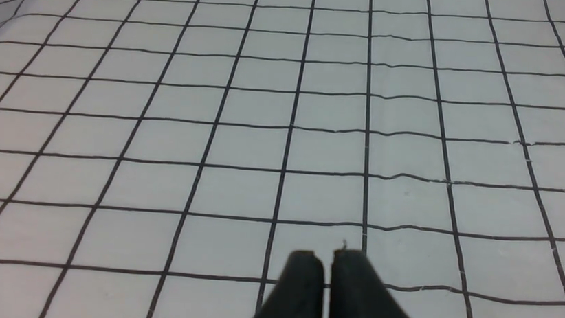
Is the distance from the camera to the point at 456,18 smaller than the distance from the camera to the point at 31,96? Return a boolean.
False
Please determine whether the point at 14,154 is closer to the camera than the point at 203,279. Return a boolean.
False
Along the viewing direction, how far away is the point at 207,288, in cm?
Approximately 27.8 centimetres.
